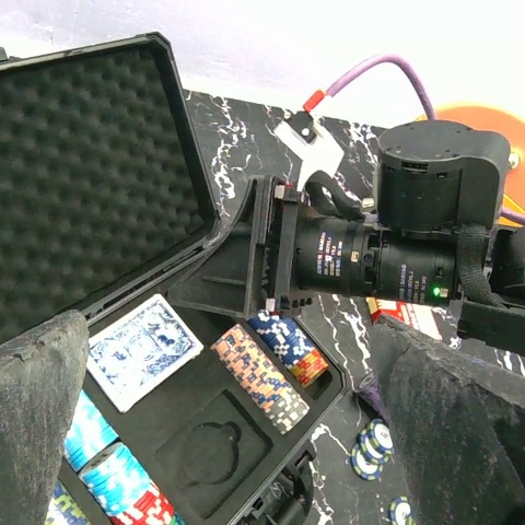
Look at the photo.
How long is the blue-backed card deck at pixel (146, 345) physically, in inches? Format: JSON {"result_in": 3.6}
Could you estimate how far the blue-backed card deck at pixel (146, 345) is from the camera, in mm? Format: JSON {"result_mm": 414}
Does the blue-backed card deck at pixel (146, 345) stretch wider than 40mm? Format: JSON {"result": true}
